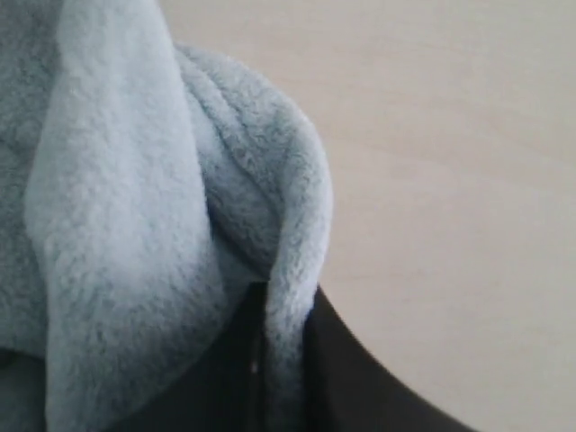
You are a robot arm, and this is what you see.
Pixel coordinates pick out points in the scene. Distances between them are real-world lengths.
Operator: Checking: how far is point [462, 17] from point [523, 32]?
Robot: approximately 2.1 cm
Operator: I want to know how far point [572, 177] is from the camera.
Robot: approximately 15.0 cm
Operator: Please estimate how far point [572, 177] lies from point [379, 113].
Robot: approximately 6.9 cm
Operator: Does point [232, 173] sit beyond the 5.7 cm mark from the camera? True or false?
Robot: true
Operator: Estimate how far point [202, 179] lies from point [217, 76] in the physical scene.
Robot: approximately 3.0 cm
